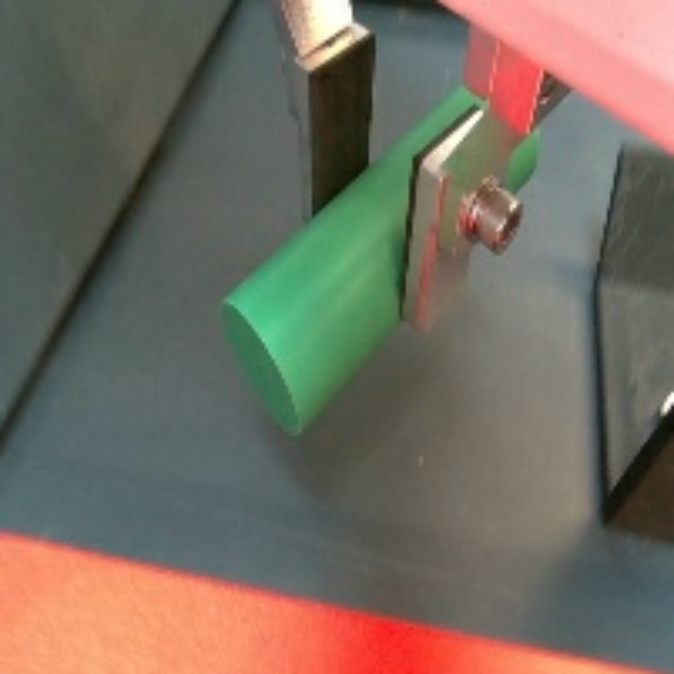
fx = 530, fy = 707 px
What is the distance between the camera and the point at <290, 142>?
The distance from the camera to the point at <290, 142> is 26.3 centimeters.
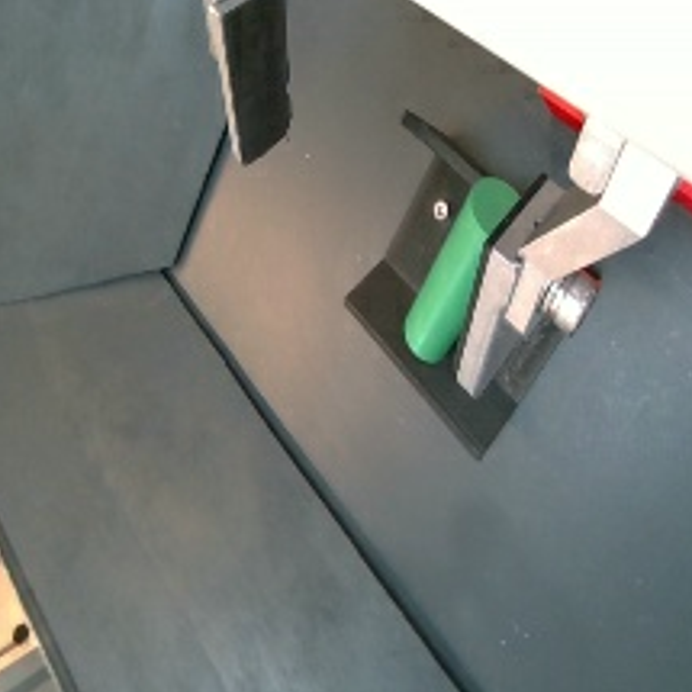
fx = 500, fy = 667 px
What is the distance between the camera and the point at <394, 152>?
The distance from the camera to the point at <394, 152> is 35.9 centimeters.
